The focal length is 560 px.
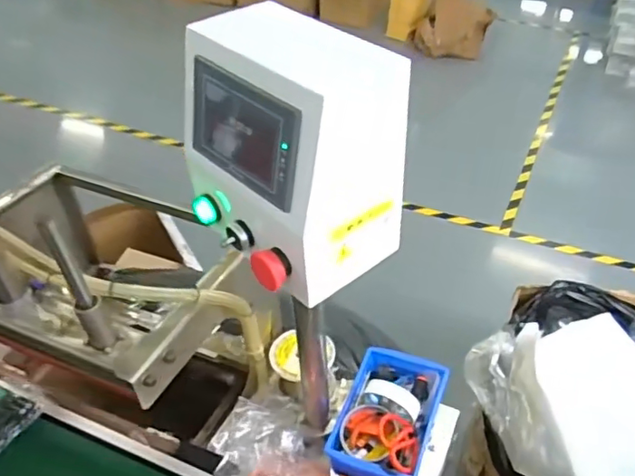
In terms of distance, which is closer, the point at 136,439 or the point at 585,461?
the point at 136,439

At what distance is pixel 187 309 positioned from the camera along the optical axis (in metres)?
0.673

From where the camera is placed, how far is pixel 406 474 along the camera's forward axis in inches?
28.93

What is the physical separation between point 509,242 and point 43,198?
5.751 ft

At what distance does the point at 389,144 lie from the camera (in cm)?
48.5

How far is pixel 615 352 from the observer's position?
1.018 m

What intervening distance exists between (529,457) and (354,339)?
0.522 m

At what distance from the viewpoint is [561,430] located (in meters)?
0.915

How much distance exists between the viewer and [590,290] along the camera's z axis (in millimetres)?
1173

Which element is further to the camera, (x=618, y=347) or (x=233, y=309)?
(x=618, y=347)

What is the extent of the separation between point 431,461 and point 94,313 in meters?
0.511

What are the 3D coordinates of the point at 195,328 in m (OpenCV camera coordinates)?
(-0.142, 0.110, 0.681)

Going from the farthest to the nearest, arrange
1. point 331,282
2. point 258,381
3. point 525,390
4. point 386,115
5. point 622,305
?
point 622,305
point 525,390
point 258,381
point 331,282
point 386,115

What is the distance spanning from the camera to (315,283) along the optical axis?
19.73 inches

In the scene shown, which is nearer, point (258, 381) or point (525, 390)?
point (258, 381)

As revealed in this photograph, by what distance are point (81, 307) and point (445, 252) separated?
6.271 feet

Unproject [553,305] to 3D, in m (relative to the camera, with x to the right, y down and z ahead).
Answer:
(0.524, 0.151, 1.195)

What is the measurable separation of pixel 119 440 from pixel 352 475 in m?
0.317

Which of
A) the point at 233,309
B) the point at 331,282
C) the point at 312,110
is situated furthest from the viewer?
the point at 233,309

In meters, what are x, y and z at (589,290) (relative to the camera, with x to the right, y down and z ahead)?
(0.594, 0.115, 1.174)

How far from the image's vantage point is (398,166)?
0.505 m

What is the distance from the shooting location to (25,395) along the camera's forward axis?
81.0 centimetres

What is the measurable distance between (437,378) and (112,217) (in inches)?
50.79
